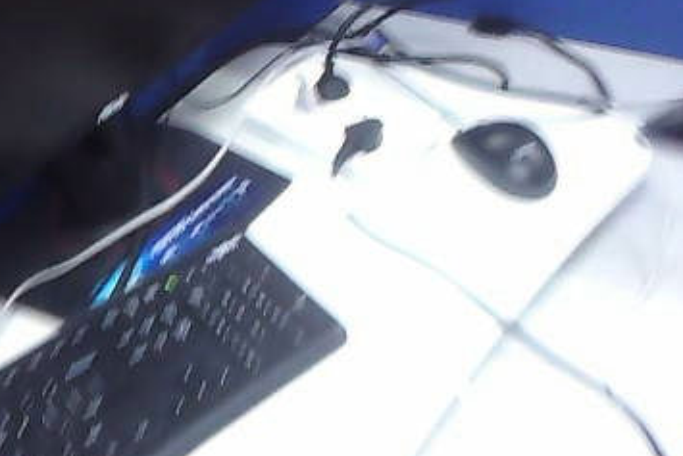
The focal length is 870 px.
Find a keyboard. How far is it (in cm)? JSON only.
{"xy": [24, 441], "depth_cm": 60.6}
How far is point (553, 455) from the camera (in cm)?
57.8
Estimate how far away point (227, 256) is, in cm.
71.1
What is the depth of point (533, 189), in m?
0.715
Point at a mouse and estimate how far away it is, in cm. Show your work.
Pixel: (505, 158)
Edges: (478, 125), (546, 193)
Size in the image = √((546 − 478)² + (193 − 125)²) = 96 px
Actual size ≈ 8.5 cm
Distance = focal length × actual size ÷ size in the image = 870 × 8.5 ÷ 96 = 77.0 cm
